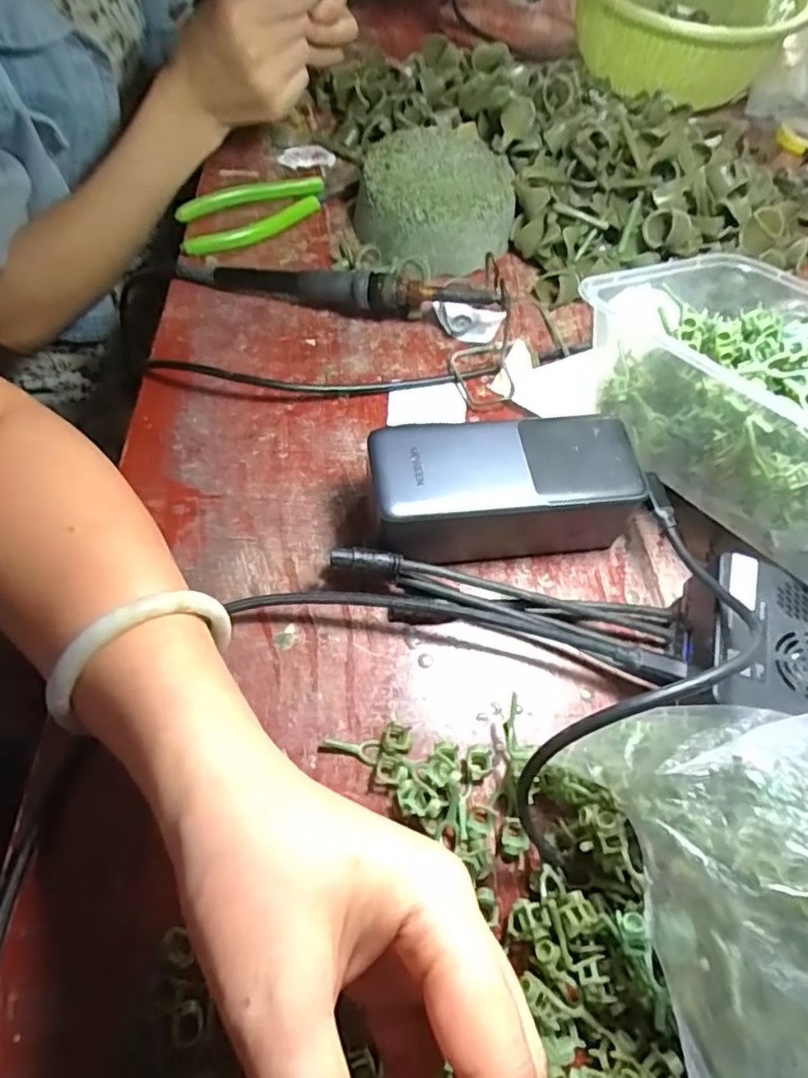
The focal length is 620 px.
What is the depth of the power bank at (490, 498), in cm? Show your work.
Opposite edges: (374, 498), (647, 484)
Physical span parallel to the image plane ≈ 13.8 cm
Apparent span = √((647 - 374)² + (498 - 484)²) = 273 px
Depth = focal length · physical span / apparent span = 620 · 13.8 / 273 = 31.3 cm
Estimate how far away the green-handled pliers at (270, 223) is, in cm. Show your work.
Opposite edges: (175, 217), (357, 178)
Physical span parallel to the image plane ≈ 13.0 cm
Apparent span = √((357 - 175)² + (217 - 178)²) = 186 px
Depth = focal length · physical span / apparent span = 620 · 13.0 / 186 = 43.3 cm
